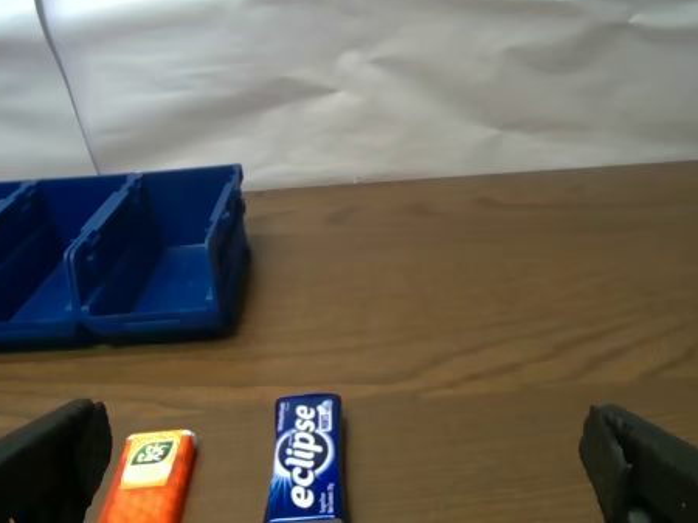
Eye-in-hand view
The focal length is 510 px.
Would it be wrong to say the part of the orange box near column 148, row 477 is in the right half of the picture? yes
A crop window starts centred on the image; to bring it closer to the orange box near column 148, row 477, should it slide right or left? left
